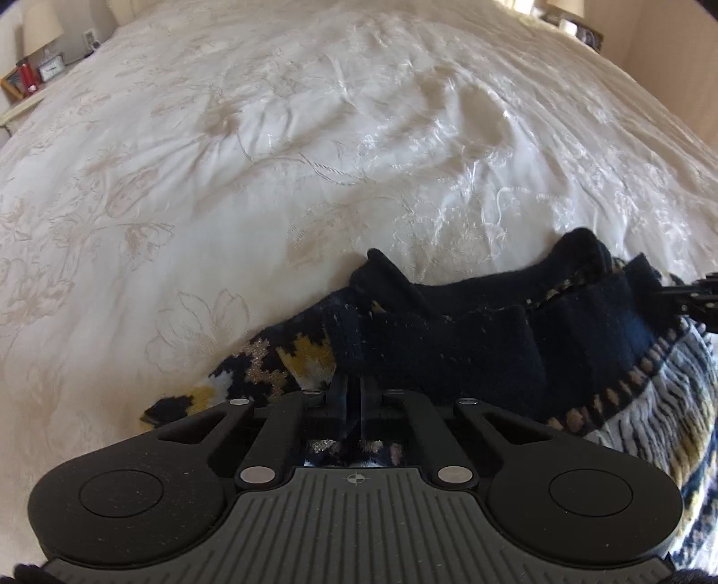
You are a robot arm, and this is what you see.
depth from camera for the small knitted sweater at (448, 346)
A rough figure will do. Don't use digits. Write 'can't see it' for anything that's not in the picture. -> One hundred fifty millimetres.
Quick sanity check: the cream bedspread at (313, 157) more than 490 millimetres out from the camera? Write 1 for yes and 0 for no. Write 'can't see it' for anything that's not in the picture. -> 0
